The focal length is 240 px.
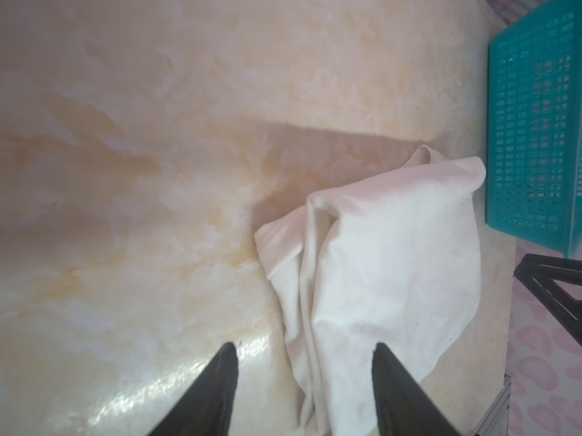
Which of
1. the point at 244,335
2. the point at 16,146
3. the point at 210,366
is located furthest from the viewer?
the point at 244,335

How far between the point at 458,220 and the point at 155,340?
29.5 centimetres

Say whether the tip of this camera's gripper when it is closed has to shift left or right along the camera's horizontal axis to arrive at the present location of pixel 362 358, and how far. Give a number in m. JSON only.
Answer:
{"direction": "right", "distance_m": 0.051}

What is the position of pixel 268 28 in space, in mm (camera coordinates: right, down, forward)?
(-14, -115, 159)

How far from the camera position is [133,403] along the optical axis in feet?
0.45

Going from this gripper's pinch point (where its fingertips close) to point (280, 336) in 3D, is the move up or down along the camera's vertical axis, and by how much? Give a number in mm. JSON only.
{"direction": "down", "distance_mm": 33}

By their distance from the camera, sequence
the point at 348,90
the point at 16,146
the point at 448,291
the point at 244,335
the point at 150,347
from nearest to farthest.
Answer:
the point at 16,146 < the point at 150,347 < the point at 244,335 < the point at 348,90 < the point at 448,291

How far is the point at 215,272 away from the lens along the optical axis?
0.510ft

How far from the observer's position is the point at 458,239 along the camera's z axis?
268 millimetres

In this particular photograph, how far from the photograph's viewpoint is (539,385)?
0.54 meters

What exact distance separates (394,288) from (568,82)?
333 millimetres

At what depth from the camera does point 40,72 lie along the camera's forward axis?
10.8 cm

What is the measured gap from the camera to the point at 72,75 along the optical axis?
114 mm

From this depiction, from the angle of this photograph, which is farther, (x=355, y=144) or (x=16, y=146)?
(x=355, y=144)

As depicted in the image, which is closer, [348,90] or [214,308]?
[214,308]

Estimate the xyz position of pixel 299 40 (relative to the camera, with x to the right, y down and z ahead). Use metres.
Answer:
(0.006, -0.117, 0.172)

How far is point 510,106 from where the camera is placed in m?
0.34

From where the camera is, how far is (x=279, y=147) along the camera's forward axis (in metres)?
0.17

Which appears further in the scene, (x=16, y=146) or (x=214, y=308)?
(x=214, y=308)

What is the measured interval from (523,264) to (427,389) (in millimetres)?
209

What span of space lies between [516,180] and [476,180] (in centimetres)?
17.6

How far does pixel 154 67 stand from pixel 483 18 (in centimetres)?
44.3

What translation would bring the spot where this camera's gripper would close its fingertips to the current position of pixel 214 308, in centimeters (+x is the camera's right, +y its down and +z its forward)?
(-5.2, 0.3, 6.3)

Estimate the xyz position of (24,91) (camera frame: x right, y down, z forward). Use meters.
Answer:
(-0.109, -0.049, 0.107)

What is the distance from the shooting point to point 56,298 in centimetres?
11.8

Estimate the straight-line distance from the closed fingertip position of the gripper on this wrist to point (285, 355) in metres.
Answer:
0.11

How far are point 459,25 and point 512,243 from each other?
444 millimetres
